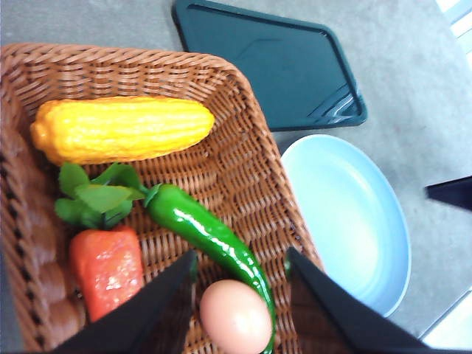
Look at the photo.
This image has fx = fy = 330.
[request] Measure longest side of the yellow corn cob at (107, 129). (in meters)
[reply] 0.131
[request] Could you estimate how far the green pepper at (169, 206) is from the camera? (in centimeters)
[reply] 24.1
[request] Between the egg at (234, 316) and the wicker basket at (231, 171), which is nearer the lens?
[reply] egg
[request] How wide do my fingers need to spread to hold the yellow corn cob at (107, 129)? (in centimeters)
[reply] 4.5
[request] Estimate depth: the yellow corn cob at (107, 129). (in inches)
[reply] 8.6
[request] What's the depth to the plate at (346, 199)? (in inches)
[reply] 16.3
